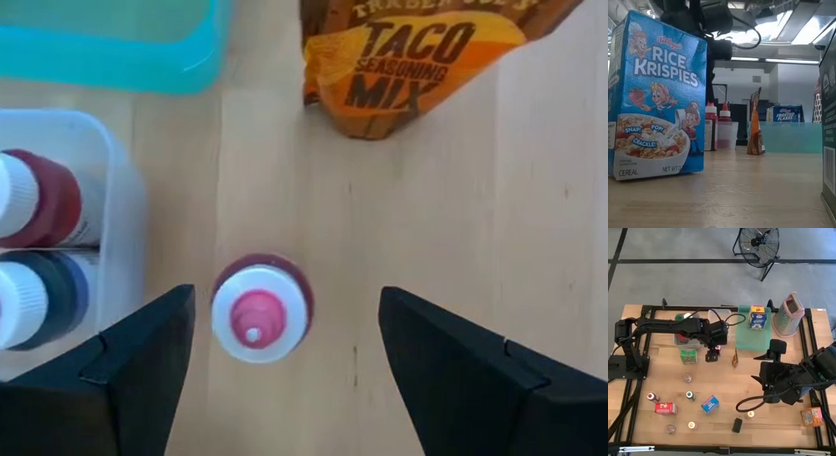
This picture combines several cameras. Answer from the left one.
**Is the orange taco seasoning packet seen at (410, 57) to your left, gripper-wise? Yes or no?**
no

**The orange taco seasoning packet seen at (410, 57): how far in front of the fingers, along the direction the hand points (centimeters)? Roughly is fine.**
5

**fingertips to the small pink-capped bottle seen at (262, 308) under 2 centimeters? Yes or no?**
yes

